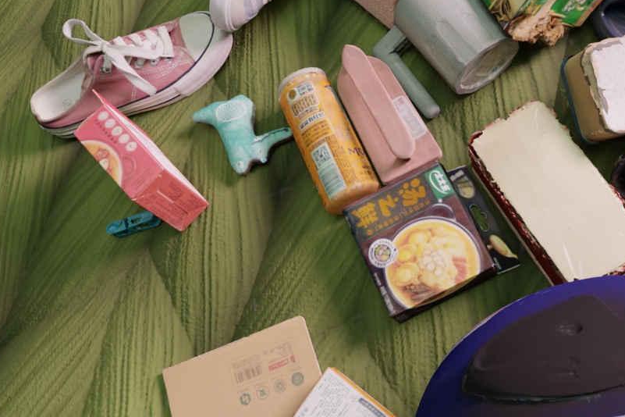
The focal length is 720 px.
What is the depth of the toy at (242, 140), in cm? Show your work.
Edges: (214, 102), (264, 163)
Actual size parallel to the image plane ≈ 8.4 cm
Size in the image = √((264 − 214)² + (163 − 102)²) = 79 px
Distance from the camera = focal length × actual size ÷ size in the image = 720 × 8.4 ÷ 79 = 76.6 cm
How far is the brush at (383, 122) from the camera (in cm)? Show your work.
Edges: (347, 44), (411, 171)
Actual size parallel to the image plane ≈ 14.1 cm
Size in the image = √((411 − 347)² + (171 − 44)²) = 142 px
Distance from the camera = focal length × actual size ÷ size in the image = 720 × 14.1 ÷ 142 = 71.5 cm
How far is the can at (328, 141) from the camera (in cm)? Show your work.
Edges: (296, 71), (355, 201)
Actual size parallel to the image plane ≈ 14.3 cm
Size in the image = √((355 − 296)² + (201 − 71)²) = 143 px
Distance from the camera = focal length × actual size ÷ size in the image = 720 × 14.3 ÷ 143 = 72.0 cm
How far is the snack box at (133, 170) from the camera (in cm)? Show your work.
Edges: (91, 114), (190, 224)
Actual size parallel to the image plane ≈ 14.9 cm
Size in the image = √((190 − 91)² + (224 − 114)²) = 148 px
Distance from the camera = focal length × actual size ÷ size in the image = 720 × 14.9 ÷ 148 = 72.5 cm
